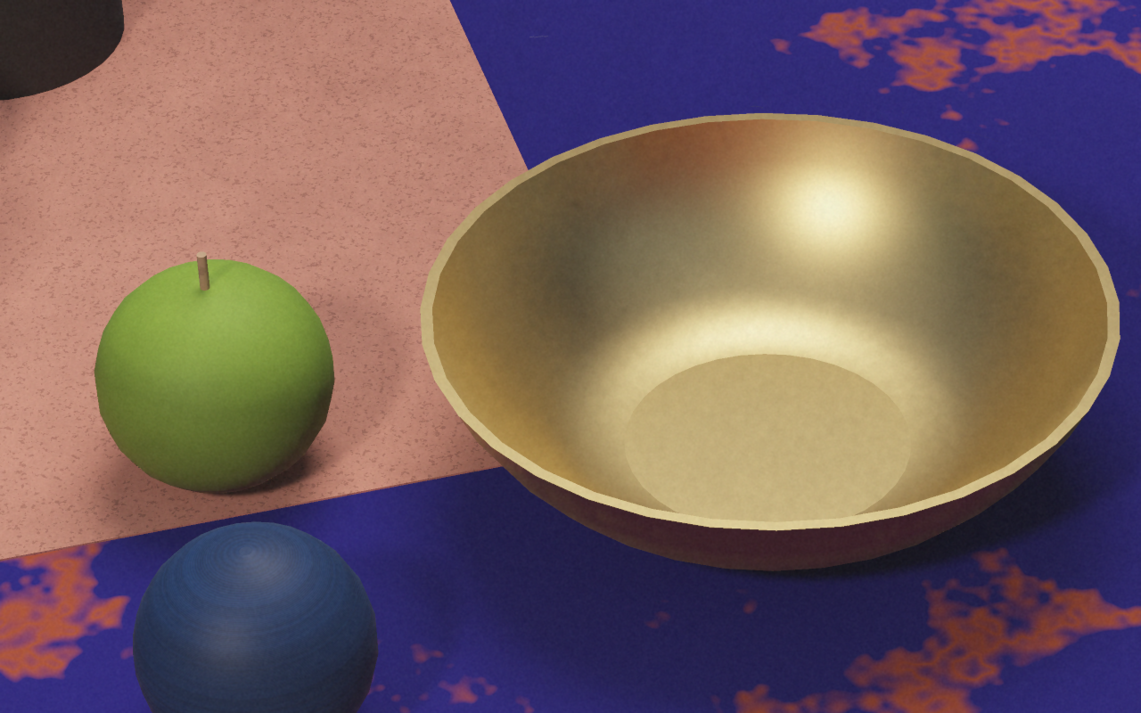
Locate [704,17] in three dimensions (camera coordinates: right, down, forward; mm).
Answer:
(41, -104, 1091)

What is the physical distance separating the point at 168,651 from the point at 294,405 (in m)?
0.102

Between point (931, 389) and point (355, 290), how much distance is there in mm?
164

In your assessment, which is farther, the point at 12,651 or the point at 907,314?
the point at 907,314

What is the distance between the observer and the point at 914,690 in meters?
0.848

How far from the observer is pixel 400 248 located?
3.273 ft

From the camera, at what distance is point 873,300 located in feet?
3.122

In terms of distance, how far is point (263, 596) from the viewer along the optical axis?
800 mm

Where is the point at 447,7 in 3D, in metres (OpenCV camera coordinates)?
(-0.038, -0.108, 1.099)

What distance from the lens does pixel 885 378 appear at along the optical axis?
0.937 m

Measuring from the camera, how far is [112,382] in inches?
34.94

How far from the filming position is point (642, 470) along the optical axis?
2.985 feet

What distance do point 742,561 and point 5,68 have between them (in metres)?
0.328

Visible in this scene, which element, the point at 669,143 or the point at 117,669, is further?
the point at 669,143

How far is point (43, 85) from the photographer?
1065 mm

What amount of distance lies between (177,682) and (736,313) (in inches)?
8.69
